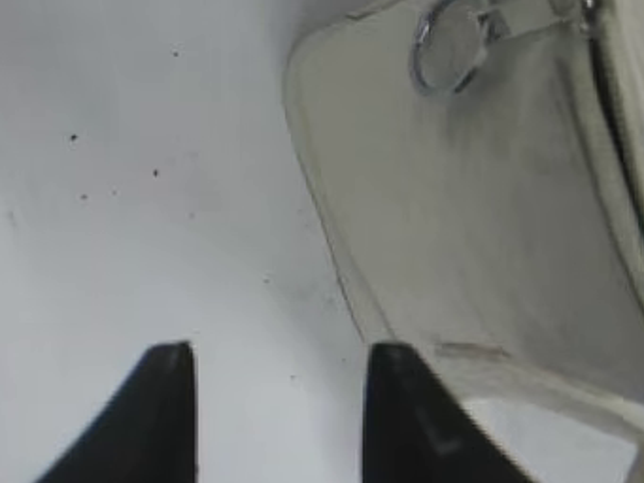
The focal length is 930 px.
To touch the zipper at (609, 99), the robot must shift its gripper 6.8cm right, 1.9cm up and 8.4cm forward.
